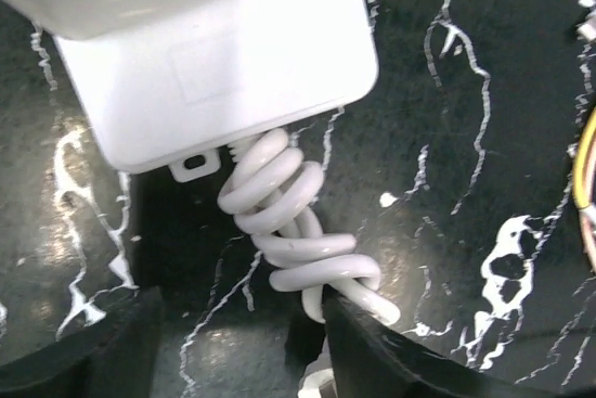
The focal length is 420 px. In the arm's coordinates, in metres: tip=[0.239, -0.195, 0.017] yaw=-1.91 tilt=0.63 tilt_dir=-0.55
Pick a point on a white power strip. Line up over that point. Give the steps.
White power strip: at (238, 64)
Spot straight below the gripper: (241, 295)
Error right in the image ~ -0.005 m
Error up in the image ~ 0.075 m
Image right, in the arm's axes = (cos(yaw), sin(yaw)) = (cos(-1.91), sin(-1.91)) = (-0.333, -0.943)
Image up, in the arm's axes = (-sin(yaw), cos(yaw)) = (0.943, -0.333)
Move = error right * image right + error up * image up = -0.005 * (-0.333, -0.943) + 0.075 * (0.943, -0.333) = (0.072, -0.020) m
Target = tip + move = (0.239, -0.195) + (0.072, -0.020) = (0.311, -0.215) m
Distance to move = sqrt(0.072**2 + (-0.020)**2) = 0.075 m
Lined up before the move (within 0.02 m)? 0.075 >= 0.02, so no
